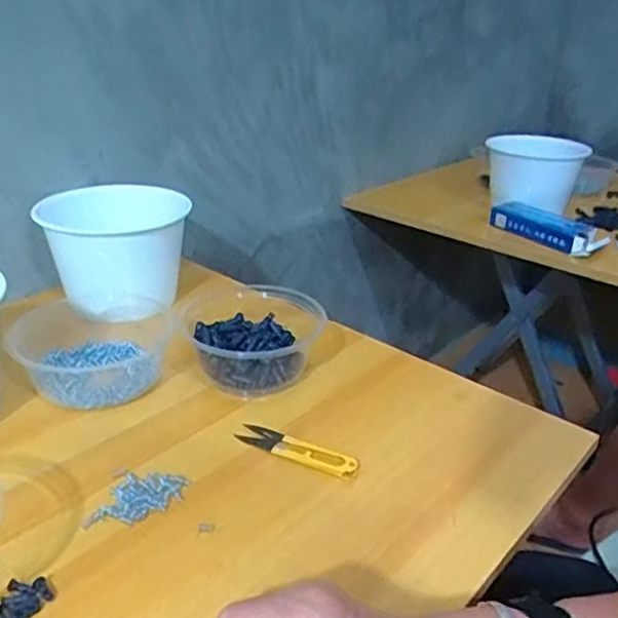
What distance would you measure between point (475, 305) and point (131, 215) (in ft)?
3.006

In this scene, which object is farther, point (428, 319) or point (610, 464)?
point (428, 319)

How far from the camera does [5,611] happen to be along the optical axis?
0.359 metres

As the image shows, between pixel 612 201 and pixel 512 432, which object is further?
pixel 612 201

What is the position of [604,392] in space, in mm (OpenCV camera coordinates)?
(581, 165, 1247)

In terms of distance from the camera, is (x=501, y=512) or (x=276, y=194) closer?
(x=501, y=512)

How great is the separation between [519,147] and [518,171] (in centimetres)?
3.9

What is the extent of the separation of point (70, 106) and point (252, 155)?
25.4 centimetres

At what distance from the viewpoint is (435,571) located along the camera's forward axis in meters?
0.398

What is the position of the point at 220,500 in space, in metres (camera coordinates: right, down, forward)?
(-0.062, 0.134, 0.445)

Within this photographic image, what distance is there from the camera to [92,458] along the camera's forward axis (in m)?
0.475

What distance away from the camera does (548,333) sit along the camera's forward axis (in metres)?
1.175

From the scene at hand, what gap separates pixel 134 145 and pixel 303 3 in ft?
0.922

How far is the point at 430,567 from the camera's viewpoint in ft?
1.317

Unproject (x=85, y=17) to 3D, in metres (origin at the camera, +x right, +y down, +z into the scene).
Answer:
(-0.222, -0.289, 0.629)

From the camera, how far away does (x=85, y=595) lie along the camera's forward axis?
37.5 centimetres

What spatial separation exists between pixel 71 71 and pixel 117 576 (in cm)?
49.6

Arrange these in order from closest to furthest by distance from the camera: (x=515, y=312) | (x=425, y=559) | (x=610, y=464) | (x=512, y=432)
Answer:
(x=425, y=559), (x=512, y=432), (x=610, y=464), (x=515, y=312)

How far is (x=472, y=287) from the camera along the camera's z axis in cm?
132.2

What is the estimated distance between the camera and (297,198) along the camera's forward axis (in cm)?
93.8

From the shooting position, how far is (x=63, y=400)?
1.728 ft

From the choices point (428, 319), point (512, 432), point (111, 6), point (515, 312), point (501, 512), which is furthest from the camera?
point (428, 319)

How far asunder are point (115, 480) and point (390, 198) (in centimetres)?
59.1
